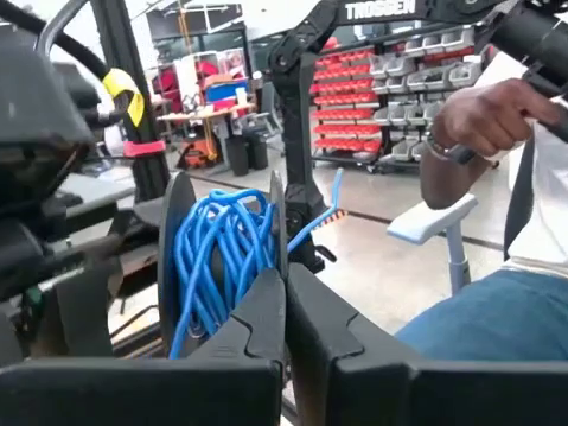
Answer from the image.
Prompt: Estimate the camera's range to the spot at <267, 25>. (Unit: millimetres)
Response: 5319 mm, roughly.

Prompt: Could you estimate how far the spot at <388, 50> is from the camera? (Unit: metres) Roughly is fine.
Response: Depth: 3.45 m.

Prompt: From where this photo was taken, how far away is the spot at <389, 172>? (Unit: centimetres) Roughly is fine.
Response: The spot at <389, 172> sits about 379 cm away.

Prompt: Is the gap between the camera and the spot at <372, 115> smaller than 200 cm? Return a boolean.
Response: False

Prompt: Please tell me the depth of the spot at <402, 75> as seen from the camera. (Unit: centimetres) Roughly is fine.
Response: Around 335 cm.

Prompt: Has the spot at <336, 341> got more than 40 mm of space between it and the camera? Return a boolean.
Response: True

